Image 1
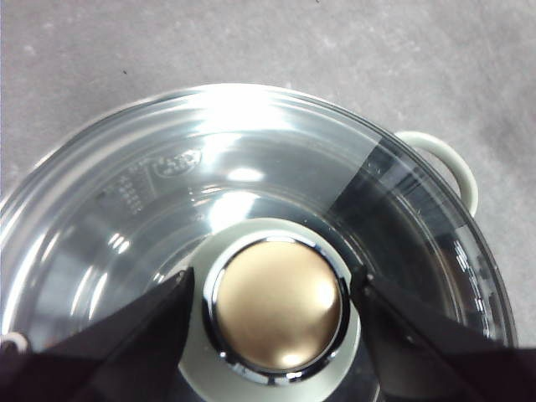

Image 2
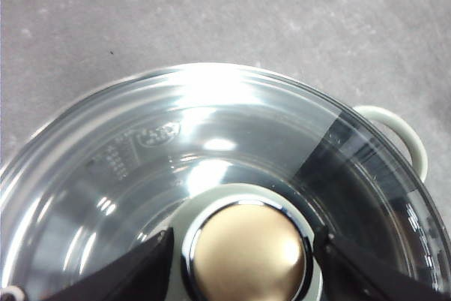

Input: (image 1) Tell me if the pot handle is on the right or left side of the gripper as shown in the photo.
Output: right
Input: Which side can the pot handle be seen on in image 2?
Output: right
